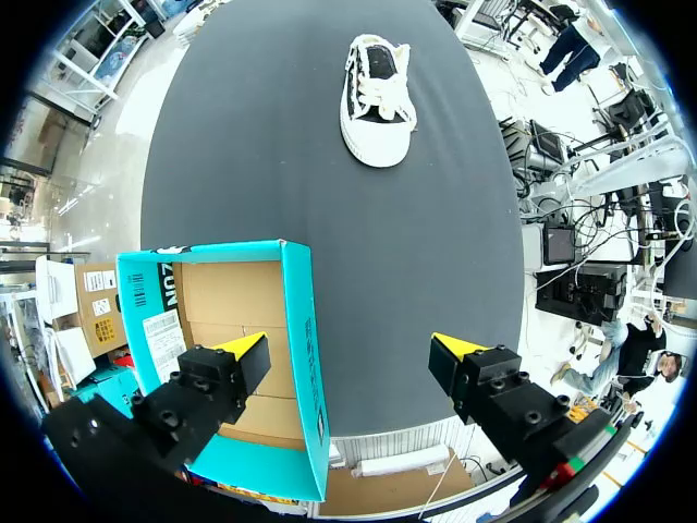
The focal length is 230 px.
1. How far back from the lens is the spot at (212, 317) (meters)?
~0.304 m.
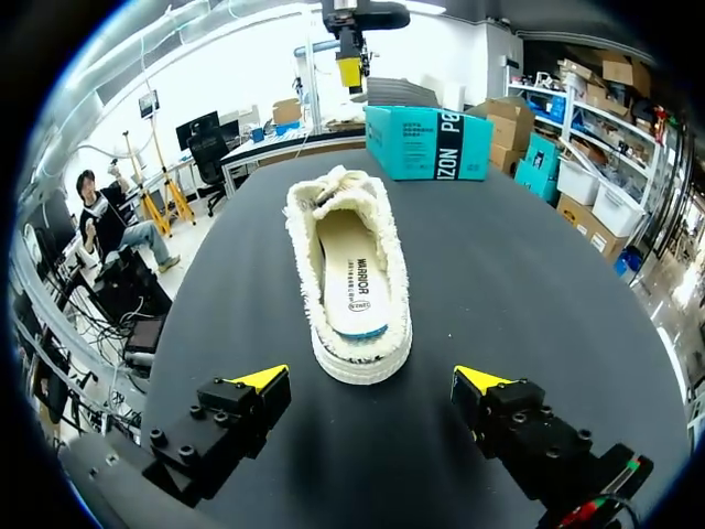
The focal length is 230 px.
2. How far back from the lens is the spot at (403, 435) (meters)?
~0.129 m.
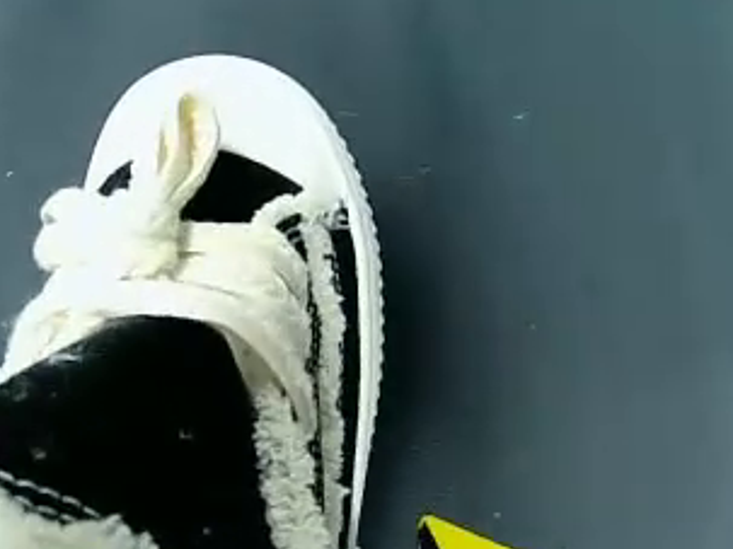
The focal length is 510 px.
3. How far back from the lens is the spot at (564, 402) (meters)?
~0.183 m.
